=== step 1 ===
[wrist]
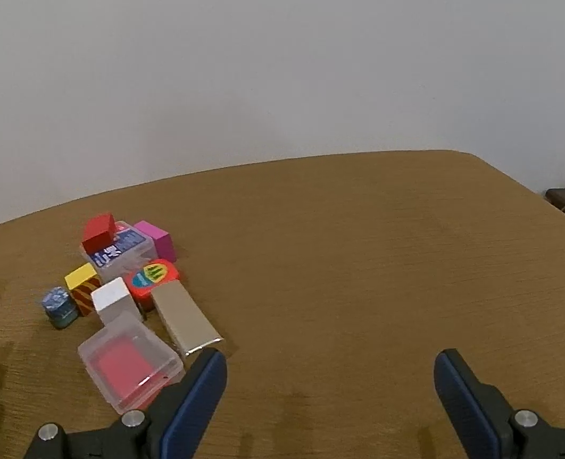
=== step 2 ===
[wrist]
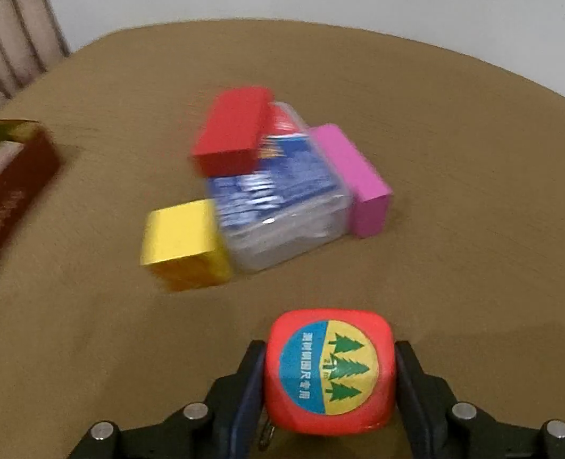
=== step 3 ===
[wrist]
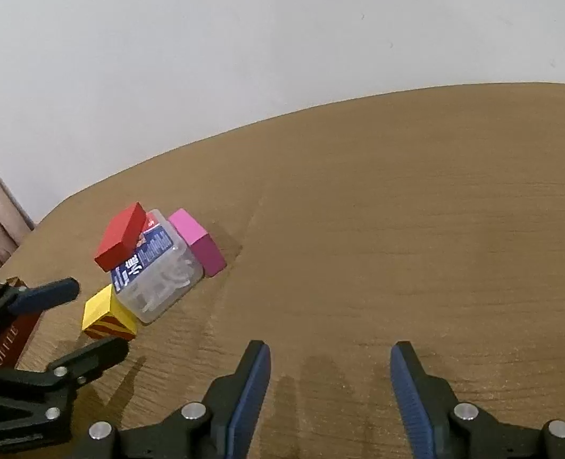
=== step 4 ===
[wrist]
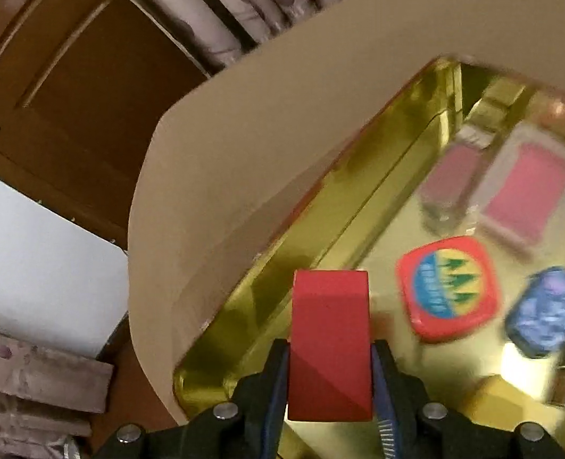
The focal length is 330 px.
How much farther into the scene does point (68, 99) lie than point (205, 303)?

0.471 meters.

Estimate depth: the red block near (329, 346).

0.110 meters.

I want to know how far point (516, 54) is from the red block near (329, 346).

0.303 meters.

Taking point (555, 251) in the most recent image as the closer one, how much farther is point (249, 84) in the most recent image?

0.182 meters.

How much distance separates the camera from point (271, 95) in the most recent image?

0.303 meters.

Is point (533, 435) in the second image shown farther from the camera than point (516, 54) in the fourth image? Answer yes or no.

No.

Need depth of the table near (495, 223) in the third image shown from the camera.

0.168 meters.

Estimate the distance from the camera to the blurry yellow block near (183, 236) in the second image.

0.139 meters.

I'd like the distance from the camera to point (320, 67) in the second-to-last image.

0.415 meters.

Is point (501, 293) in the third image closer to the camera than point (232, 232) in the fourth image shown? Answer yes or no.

Yes.

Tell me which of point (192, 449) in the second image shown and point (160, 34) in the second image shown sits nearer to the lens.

Point (192, 449) in the second image shown.

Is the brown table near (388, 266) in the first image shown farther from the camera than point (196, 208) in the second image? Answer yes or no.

Yes.

